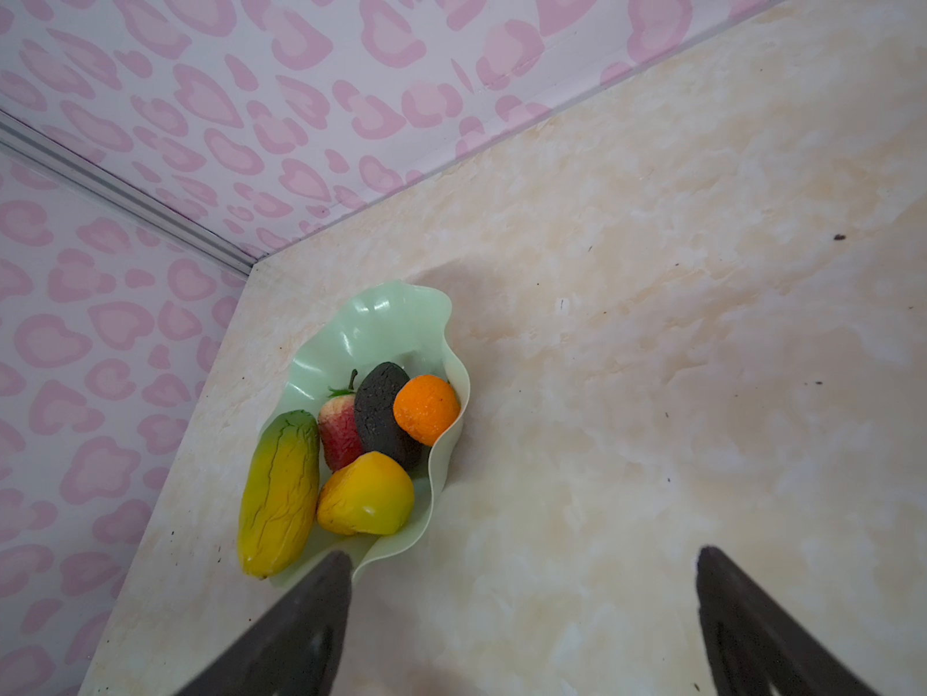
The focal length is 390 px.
the yellow fruit near column 367, row 499 side-to-side offset relative to the gripper: left 8.9 centimetres
distance, fingertips to the mint-green fruit bowl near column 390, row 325: 28.6 centimetres
gripper-closest of the dark avocado and the orange ball: the orange ball
gripper approach offset of the yellow fruit near column 367, row 499: 11.0 centimetres
